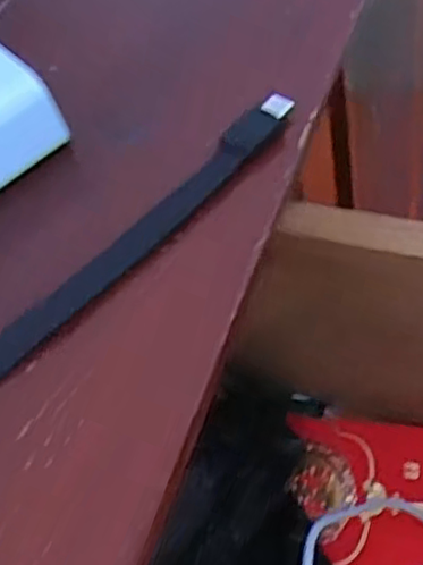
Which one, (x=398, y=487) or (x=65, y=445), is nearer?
(x=65, y=445)

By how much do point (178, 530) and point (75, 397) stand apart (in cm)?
17.2

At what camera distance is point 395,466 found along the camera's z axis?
37.5 centimetres

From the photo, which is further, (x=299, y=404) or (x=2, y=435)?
(x=299, y=404)

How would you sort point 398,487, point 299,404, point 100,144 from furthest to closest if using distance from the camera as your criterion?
point 299,404 > point 398,487 > point 100,144

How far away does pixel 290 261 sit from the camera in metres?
0.302

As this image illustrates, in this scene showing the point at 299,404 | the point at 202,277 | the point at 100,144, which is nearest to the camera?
the point at 202,277

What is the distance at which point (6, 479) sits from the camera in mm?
181

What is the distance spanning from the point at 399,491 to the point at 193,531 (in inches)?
4.22

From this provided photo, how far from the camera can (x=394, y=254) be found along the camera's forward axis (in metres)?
0.270

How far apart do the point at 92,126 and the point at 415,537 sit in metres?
0.251

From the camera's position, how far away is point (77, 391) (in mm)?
190

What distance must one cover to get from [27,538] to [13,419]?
0.029 meters

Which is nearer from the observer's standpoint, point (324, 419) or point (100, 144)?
point (100, 144)

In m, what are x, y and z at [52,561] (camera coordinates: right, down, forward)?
(-0.036, 0.063, 0.174)

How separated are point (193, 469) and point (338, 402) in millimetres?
95

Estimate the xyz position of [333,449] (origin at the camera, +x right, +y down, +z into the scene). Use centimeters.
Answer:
(6.5, 8.8, 38.7)

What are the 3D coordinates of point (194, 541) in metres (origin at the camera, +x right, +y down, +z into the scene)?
(-0.007, 0.116, 0.338)

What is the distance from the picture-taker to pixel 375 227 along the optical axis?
275 mm

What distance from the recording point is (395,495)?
36.7cm

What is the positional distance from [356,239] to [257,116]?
75mm

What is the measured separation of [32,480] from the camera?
0.179m

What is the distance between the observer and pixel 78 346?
0.643 feet
